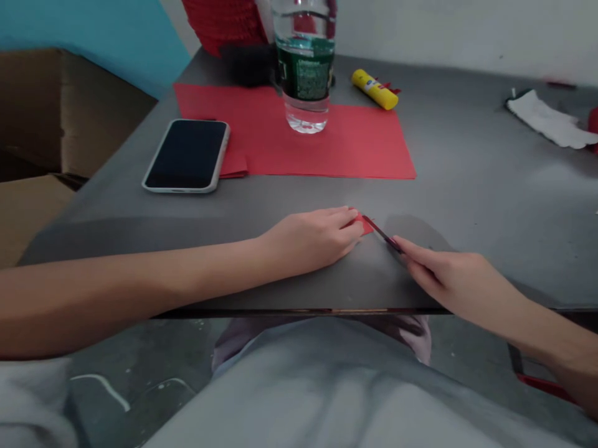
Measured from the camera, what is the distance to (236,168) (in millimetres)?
277

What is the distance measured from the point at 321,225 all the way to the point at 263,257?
61mm

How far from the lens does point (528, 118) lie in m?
0.318

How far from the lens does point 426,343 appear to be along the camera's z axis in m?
0.374

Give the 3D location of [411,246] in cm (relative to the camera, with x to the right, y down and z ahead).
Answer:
(11.7, 3.1, 18.3)

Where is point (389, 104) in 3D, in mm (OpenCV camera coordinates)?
(165, -289, 331)

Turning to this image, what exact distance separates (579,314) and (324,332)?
1.113 feet

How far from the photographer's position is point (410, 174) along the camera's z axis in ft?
0.891

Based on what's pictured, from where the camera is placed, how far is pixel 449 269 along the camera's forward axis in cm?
13.9

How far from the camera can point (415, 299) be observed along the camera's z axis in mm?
194

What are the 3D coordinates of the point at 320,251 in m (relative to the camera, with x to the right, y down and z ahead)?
(0.020, 0.032, 0.173)

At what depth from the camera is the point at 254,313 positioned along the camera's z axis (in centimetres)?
21.5

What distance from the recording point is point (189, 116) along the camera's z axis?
32.6cm

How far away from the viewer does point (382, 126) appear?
1.046 ft

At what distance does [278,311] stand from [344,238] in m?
0.126
